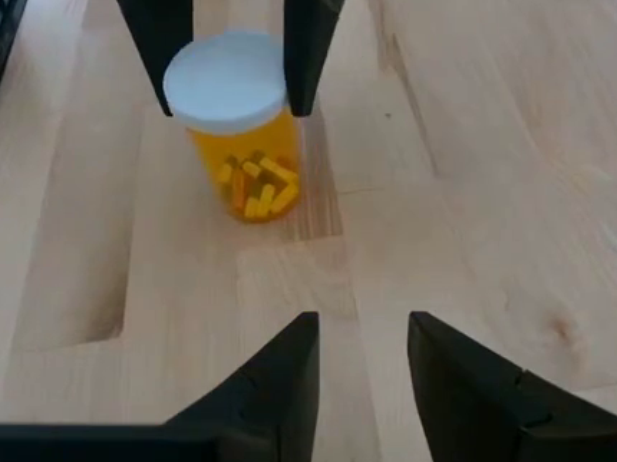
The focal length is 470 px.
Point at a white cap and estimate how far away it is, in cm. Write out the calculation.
Position in the image: (224, 86)
Endpoints: (164, 90), (283, 77)
Span in pixels = √((283 − 164)² + (90 − 77)²) = 120 px
Actual span ≈ 4.1 cm
Distance from the camera = focal length × actual span / span in pixels = 470 × 4.1 / 120 = 16.1 cm
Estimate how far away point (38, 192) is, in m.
0.225
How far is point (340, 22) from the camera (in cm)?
26.8
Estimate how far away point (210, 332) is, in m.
0.180
